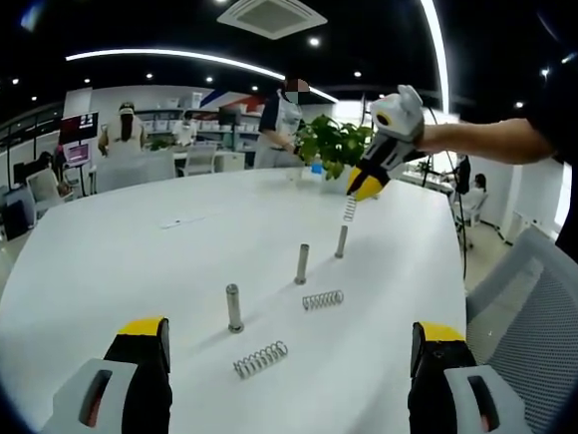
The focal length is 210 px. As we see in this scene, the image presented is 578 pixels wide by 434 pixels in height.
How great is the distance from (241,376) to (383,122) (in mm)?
366

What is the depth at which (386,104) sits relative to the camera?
0.256 m

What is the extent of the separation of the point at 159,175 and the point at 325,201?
0.881m

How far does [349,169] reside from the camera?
0.829 metres

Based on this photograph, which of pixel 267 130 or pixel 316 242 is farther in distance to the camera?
pixel 267 130

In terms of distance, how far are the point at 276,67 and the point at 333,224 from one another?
16.216 ft

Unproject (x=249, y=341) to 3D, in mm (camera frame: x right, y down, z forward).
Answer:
(-41, 124, 183)

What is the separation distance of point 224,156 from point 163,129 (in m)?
2.408

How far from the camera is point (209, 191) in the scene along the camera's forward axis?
74.4cm

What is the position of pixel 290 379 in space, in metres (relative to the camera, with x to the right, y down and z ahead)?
(0.000, 0.141, 0.144)

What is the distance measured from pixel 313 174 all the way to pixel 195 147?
205.9 centimetres

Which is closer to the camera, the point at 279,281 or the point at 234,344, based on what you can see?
the point at 234,344

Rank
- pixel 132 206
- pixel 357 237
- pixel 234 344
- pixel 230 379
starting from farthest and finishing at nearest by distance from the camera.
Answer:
pixel 132 206
pixel 357 237
pixel 234 344
pixel 230 379

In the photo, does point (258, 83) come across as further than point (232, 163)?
Yes

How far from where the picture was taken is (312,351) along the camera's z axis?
17.7 cm

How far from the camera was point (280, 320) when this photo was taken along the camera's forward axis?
0.215m

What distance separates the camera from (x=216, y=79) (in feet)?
14.349

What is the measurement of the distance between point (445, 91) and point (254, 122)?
4.615m

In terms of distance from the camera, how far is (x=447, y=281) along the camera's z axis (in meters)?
0.289

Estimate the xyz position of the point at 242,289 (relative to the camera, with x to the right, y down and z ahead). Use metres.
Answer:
(-0.061, 0.095, 0.261)

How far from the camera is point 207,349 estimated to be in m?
0.164

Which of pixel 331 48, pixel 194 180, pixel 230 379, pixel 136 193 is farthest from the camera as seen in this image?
pixel 331 48

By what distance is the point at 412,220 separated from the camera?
60.9cm
